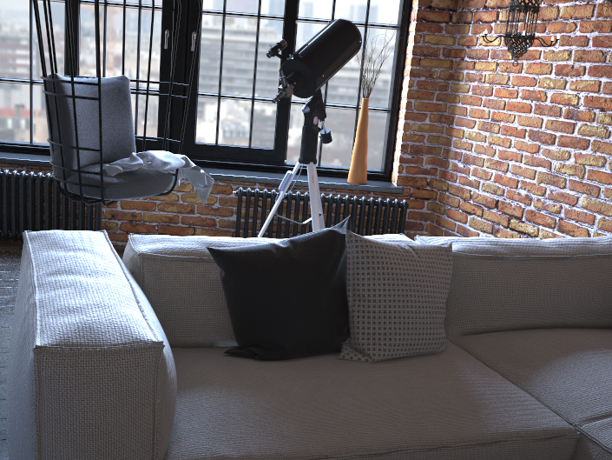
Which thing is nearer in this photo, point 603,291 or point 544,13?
point 603,291

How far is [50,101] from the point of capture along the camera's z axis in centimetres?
329

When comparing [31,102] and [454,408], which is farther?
[31,102]

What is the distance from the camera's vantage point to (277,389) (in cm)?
201

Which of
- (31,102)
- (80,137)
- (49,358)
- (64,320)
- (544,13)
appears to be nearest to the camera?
(49,358)

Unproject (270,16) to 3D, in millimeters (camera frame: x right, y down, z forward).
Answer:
(-229, -1356, 4965)

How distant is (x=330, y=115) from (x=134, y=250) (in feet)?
133

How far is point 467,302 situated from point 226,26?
40.4 m

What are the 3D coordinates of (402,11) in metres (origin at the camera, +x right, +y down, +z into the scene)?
(0.60, -1.37, 4.96)

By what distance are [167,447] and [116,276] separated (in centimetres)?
53

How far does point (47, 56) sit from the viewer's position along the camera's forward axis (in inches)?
1569

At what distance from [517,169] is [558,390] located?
2.12 meters

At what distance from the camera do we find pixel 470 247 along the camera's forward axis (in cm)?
272

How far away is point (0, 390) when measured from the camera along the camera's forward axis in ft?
8.94

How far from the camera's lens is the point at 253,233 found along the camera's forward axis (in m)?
4.73

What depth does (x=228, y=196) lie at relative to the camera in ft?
16.2

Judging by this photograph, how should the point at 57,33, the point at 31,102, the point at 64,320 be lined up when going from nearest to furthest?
1. the point at 64,320
2. the point at 31,102
3. the point at 57,33

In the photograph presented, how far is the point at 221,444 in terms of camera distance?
1.73 metres

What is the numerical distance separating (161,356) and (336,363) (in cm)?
74

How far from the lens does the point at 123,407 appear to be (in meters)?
1.54

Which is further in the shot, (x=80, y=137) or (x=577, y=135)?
(x=577, y=135)

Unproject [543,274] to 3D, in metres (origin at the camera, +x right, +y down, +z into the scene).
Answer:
(0.84, 0.16, 2.74)

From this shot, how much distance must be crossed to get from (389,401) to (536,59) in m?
2.60
